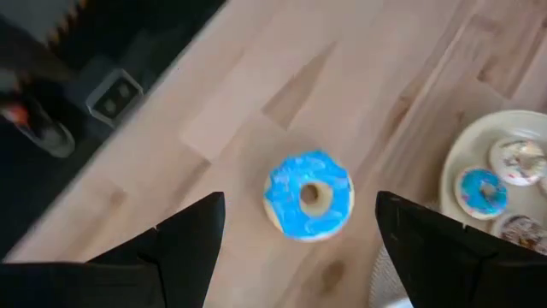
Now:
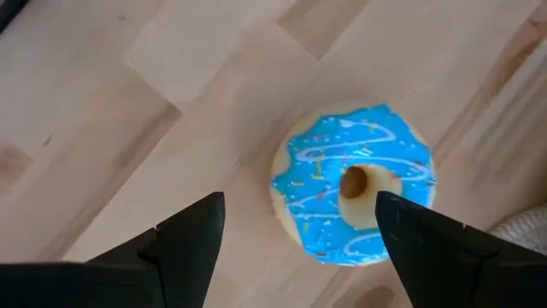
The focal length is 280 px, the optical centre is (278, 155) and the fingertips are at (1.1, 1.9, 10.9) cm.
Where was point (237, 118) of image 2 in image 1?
[242, 164]
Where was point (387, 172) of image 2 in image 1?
[324, 185]
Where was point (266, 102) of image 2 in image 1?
[257, 154]
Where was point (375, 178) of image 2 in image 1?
[319, 189]
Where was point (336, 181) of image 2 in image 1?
[297, 191]
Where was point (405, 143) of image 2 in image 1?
[331, 168]
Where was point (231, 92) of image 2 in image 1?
[238, 150]
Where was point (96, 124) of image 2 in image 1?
[164, 173]
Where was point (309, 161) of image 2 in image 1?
[281, 182]
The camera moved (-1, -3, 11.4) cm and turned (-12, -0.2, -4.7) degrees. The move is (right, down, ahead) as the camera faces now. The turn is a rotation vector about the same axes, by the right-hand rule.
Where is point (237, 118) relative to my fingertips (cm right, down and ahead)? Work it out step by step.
In image 1: (242, 164)
Lens distortion: small
Without the rotation = (242, 164) rotated by (12, 0.2, 4.7) degrees = (244, 102)
Disparity in y = 102 - 118 = -16 px
Pixels from centre = 102 - 155 = -53 px
Depth = (focal length * move down - pixels from centre * move ahead) / disparity = (280 * (-3) - (-53) * 11.4) / (-16) = (-840 - (-604.2)) / (-16) = -235.8 / (-16) = 14.7 cm
Right of the camera = (x - centre x) * depth / focal length = (237 - 278) * 14.7 / 280 = -2.2 cm
Down from the camera = (y - centre y) * depth / focal length = (118 - 155) * 14.7 / 280 = -1.9 cm
From the fingertips = (right, down, depth) - fingertips = (-2.2, -1.9, 14.7) - (1.1, 1.9, 10.9) = (-3.3, -3.8, 3.8) cm
Between the fingers? no
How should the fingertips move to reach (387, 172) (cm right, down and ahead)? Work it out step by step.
In image 1: (324, 185)
Lens distortion: small
Without the rotation = (324, 185) rotated by (12, 0.2, 4.7) degrees = (325, 130)
Disparity in x = 325 - 387 = -62 px
Pixels from centre = 325 - 278 = 47 px
Depth = (focal length * move right - pixels from centre * move ahead) / disparity = (280 * (-1) - 47 * 11.4) / (-62) = (-280 - 535.8) / (-62) = -815.8 / (-62) = 13.2 cm
Right of the camera = (x - centre x) * depth / focal length = (387 - 278) * 13.2 / 280 = 5.1 cm
Down from the camera = (y - centre y) * depth / focal length = (172 - 155) * 13.2 / 280 = 0.8 cm
From the fingertips = (right, down, depth) - fingertips = (5.1, 0.8, 13.2) - (1.1, 1.9, 10.9) = (4.0, -1.1, 2.3) cm
Between the fingers? no
